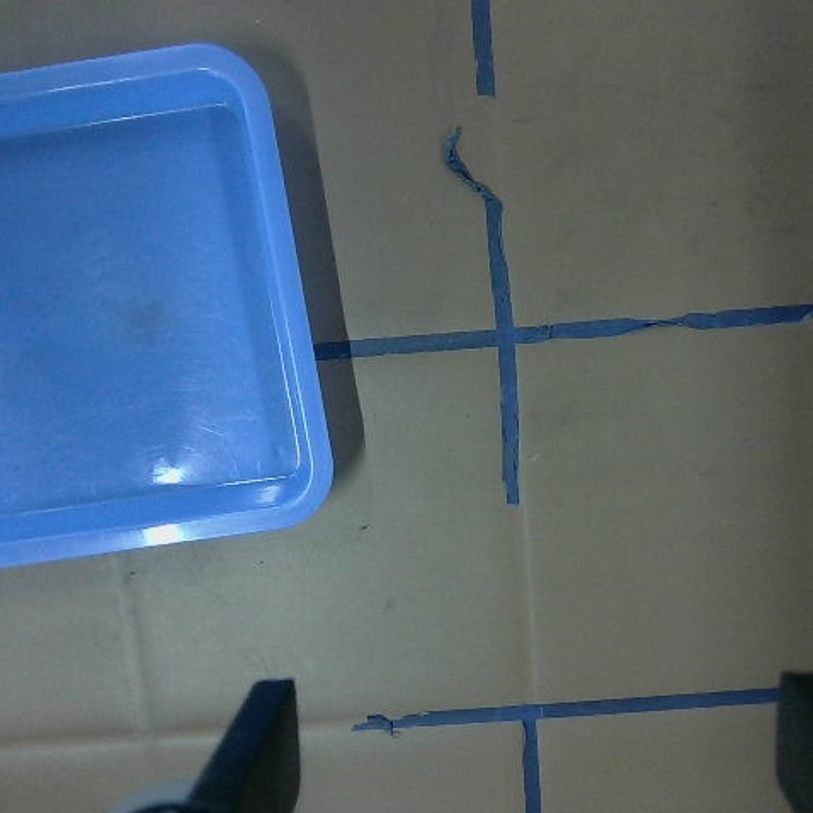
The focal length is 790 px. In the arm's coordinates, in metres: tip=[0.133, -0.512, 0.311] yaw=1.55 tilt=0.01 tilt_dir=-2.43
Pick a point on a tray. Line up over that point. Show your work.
Tray: at (99, 307)
Going straight down, the gripper lands at: (499, 449)
Error right in the image ≈ -0.233 m
Error up in the image ≈ 0.089 m
Image right, in the arm's axes = (cos(yaw), sin(yaw)) = (cos(1.55), sin(1.55)) = (0.021, 1.000)
Image up, in the arm's axes = (-sin(yaw), cos(yaw)) = (-1.000, 0.021)
Move = error right × image right + error up × image up = -0.233 × (0.021, 1.000) + 0.089 × (-1.000, 0.021) = (-0.094, -0.231) m
Goal = tip + move = (0.133, -0.512) + (-0.094, -0.231) = (0.039, -0.743) m
Distance to move = √((-0.094)² + (-0.231)²) = 0.249 m
Lined up before the move (within 0.02 m)? 0.249 ≥ 0.02, so no
